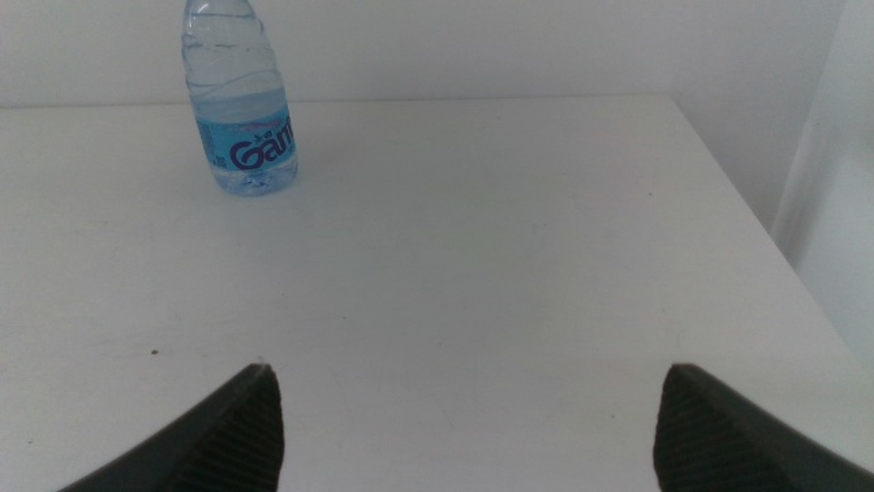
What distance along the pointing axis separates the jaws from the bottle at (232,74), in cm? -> 34 centimetres
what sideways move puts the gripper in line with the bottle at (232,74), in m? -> left: 0.15 metres
